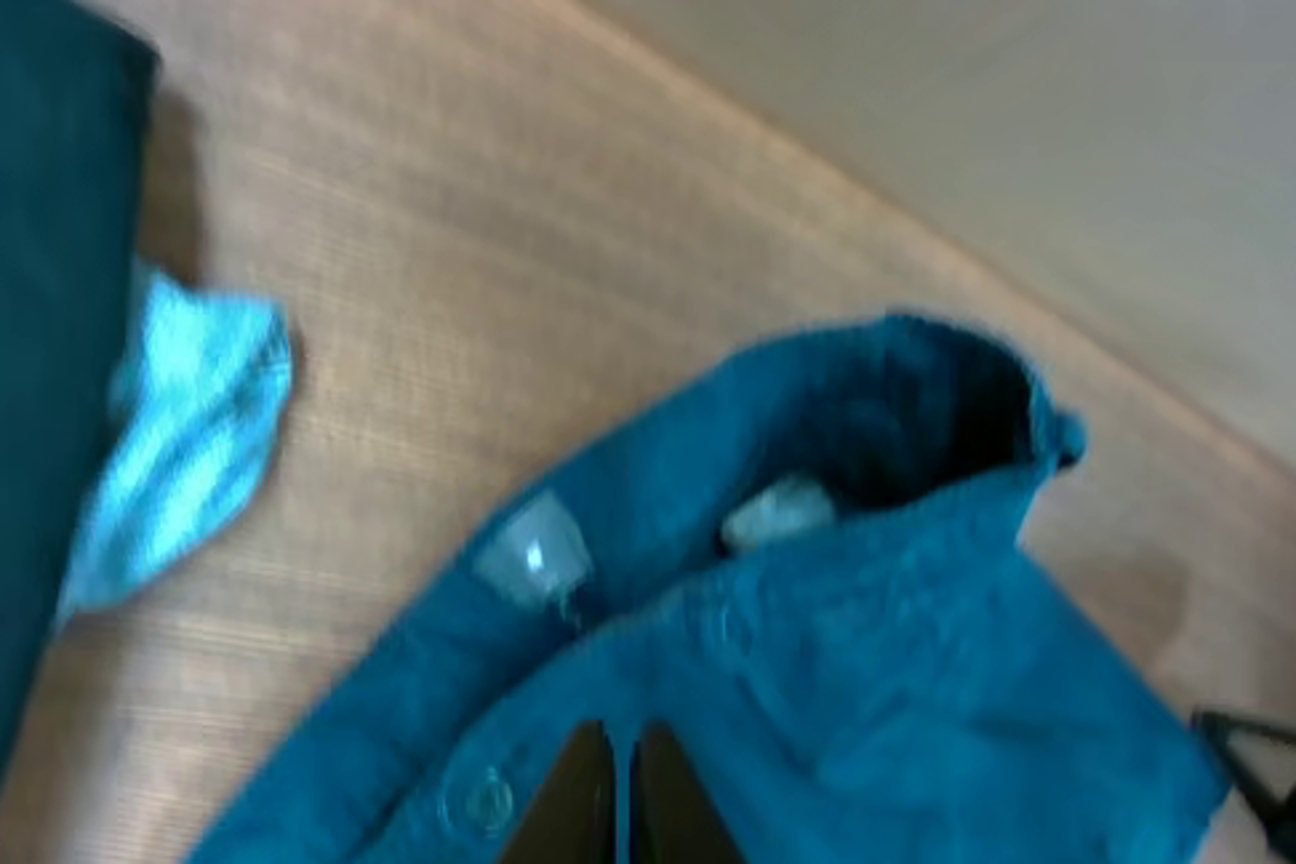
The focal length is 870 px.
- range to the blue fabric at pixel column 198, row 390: 215 mm
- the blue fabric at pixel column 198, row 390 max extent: 77 mm
